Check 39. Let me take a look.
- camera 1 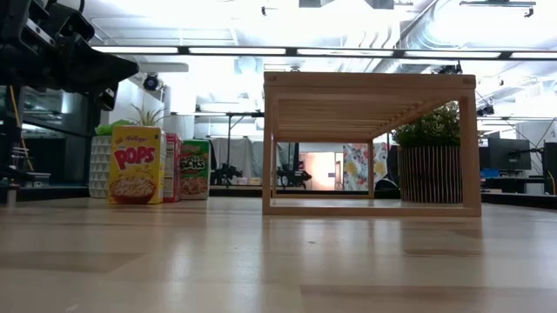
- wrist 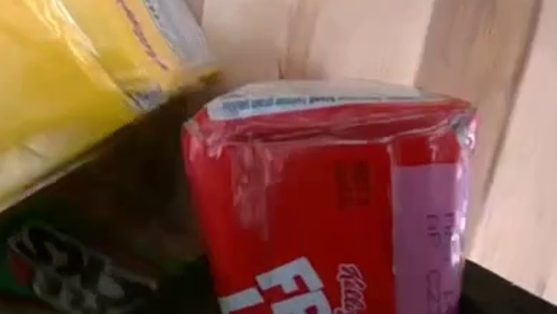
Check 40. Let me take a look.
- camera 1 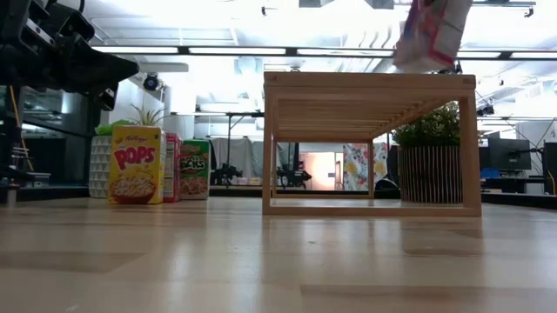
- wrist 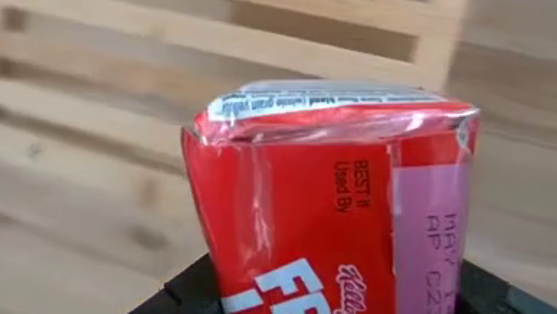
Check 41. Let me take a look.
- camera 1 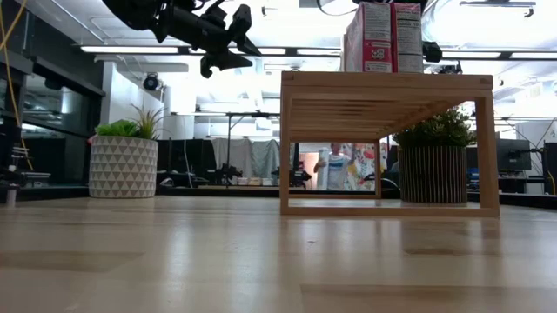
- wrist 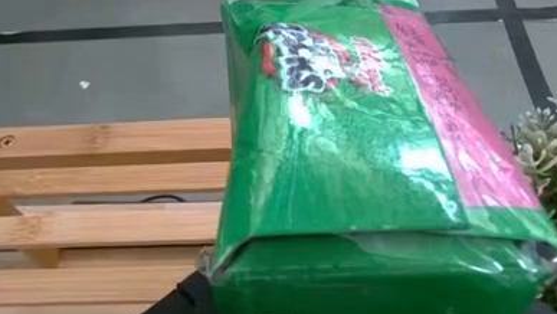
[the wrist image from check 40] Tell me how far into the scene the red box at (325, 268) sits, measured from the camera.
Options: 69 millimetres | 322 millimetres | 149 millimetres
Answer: 69 millimetres
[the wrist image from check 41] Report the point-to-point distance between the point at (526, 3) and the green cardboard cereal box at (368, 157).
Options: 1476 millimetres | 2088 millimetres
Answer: 2088 millimetres
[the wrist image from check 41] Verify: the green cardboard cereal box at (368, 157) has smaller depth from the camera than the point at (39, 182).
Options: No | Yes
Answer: Yes
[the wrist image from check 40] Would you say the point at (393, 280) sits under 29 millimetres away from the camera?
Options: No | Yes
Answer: No
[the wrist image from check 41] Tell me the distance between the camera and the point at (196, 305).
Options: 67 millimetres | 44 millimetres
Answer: 67 millimetres
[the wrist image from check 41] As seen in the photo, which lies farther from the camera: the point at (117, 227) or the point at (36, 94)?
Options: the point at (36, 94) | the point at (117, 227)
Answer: the point at (36, 94)
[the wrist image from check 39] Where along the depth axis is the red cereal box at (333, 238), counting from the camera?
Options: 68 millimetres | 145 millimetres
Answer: 68 millimetres
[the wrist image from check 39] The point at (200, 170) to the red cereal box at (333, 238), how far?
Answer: 22 millimetres.
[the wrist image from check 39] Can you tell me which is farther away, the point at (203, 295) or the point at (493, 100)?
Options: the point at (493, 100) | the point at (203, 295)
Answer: the point at (493, 100)
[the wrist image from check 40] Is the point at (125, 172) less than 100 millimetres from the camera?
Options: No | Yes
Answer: No
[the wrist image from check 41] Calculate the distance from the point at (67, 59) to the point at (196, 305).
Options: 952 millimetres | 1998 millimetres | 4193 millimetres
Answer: 1998 millimetres
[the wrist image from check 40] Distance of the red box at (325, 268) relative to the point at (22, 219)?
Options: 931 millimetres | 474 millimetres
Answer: 474 millimetres
